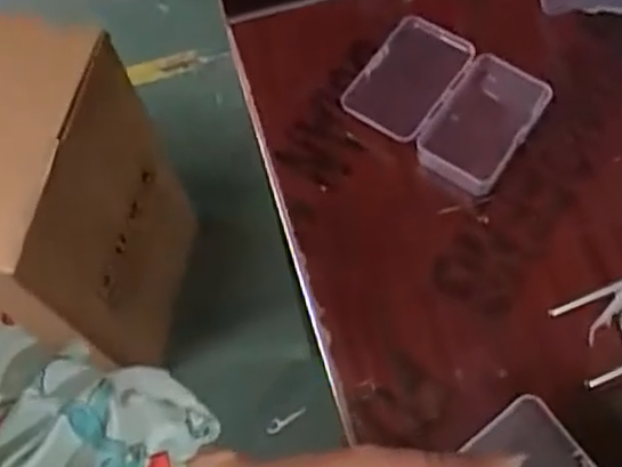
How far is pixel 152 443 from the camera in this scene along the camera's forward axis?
1.015 ft

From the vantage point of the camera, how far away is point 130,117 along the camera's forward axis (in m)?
0.986

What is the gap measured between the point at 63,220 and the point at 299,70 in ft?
1.650

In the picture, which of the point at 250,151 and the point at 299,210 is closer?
the point at 299,210

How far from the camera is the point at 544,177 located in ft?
1.569

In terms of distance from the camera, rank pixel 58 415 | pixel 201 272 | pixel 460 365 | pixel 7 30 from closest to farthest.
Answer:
pixel 58 415, pixel 460 365, pixel 7 30, pixel 201 272

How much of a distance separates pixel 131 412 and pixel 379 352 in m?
0.181

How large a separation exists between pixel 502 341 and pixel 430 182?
0.360 ft

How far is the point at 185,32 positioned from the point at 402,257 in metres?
1.290

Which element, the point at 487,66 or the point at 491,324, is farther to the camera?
the point at 487,66

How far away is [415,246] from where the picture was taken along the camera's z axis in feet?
1.558

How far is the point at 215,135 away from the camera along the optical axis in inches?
60.57

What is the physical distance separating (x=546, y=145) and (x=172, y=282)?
88.3 centimetres

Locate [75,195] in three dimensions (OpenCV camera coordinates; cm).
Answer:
(-27.4, -4.4, 94.3)

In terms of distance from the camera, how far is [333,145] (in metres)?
0.498

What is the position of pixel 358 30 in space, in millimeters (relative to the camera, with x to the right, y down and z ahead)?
(33, -137, 534)

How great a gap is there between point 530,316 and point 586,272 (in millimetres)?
40

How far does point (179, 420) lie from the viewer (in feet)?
1.034

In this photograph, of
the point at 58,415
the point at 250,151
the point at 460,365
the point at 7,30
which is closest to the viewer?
the point at 58,415

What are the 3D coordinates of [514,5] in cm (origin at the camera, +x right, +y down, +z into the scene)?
(14.2, -15.9, 54.6)

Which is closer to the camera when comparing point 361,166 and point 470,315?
point 470,315

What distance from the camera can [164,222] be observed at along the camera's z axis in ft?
4.019

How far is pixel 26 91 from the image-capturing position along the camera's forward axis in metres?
0.857
